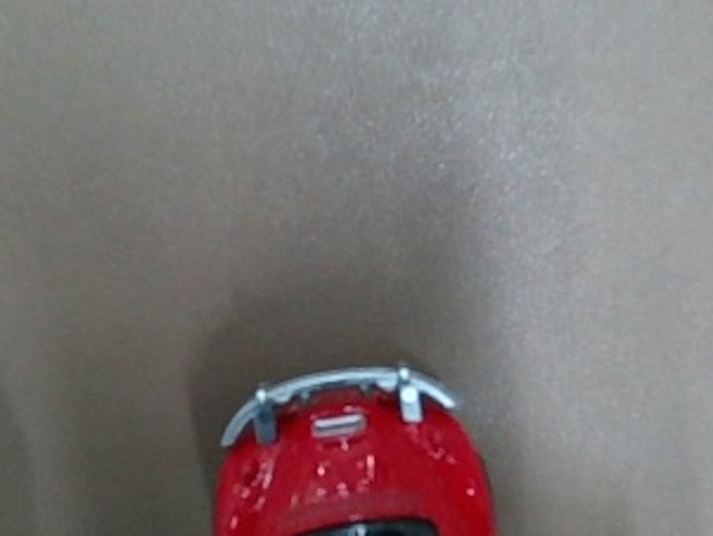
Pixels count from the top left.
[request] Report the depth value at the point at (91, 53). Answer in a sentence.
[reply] I'd say 0.152 m.
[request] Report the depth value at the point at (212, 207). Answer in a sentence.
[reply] I'd say 0.155 m.
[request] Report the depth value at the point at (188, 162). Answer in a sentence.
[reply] I'd say 0.154 m.
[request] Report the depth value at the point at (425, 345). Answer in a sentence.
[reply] I'd say 0.158 m.
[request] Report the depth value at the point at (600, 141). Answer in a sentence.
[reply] I'd say 0.157 m.
